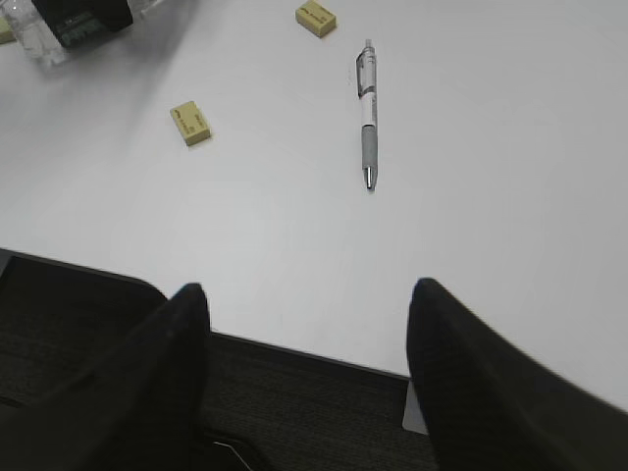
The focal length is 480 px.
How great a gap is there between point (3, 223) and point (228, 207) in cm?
16.9

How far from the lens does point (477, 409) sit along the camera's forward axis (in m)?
0.079

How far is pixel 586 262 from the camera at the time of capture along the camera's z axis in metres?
0.342

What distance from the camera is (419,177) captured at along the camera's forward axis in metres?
0.373

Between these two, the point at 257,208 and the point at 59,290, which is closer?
the point at 257,208

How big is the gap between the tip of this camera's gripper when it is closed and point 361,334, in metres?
0.213

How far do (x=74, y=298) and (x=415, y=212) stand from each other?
3.169 feet

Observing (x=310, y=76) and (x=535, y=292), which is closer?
(x=535, y=292)

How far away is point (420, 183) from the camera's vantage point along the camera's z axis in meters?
0.371

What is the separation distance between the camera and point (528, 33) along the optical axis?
1.408ft

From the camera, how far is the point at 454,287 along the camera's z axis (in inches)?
13.25

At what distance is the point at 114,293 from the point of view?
1.085 m

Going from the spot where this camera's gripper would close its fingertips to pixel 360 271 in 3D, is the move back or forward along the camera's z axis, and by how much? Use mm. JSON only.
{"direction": "forward", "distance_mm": 222}

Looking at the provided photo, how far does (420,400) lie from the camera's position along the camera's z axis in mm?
112

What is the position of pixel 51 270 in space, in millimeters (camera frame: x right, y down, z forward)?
(-605, 121, 1111)

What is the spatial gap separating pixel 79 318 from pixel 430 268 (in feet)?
3.143

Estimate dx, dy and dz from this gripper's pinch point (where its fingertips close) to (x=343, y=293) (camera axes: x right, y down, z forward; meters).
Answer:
(0.021, 0.028, 0.216)

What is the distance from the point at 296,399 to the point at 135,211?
741mm

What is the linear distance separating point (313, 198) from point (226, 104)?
11.6cm

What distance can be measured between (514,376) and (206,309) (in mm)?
70

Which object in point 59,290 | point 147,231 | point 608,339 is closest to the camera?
point 608,339

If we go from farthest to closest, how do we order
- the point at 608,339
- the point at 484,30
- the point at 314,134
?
the point at 484,30 > the point at 314,134 > the point at 608,339

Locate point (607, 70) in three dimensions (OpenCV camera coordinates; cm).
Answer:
(24.7, -12.5, 41.0)

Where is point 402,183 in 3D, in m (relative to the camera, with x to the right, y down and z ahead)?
(0.067, -0.026, 0.371)

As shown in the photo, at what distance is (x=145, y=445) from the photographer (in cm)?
7.8

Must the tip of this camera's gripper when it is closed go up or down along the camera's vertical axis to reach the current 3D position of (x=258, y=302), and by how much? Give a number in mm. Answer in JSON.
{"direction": "down", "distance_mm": 34}
